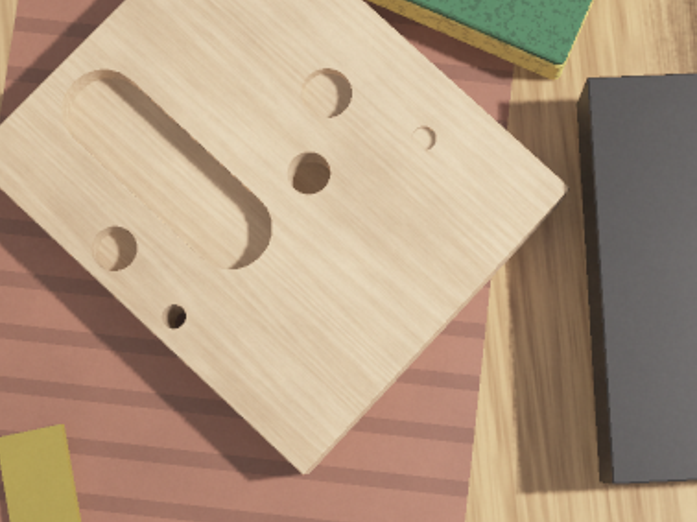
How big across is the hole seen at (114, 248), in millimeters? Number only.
20
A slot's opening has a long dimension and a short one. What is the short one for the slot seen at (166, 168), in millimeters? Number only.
37
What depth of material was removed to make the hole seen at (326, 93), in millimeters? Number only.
8
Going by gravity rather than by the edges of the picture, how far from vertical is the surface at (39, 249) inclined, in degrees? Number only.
90
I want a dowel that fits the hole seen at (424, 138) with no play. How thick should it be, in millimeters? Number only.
11
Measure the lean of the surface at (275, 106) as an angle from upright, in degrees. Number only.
90
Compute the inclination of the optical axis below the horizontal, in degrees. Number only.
81
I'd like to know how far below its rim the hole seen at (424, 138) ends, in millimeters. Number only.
3
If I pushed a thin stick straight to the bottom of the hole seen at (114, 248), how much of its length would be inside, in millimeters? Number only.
11
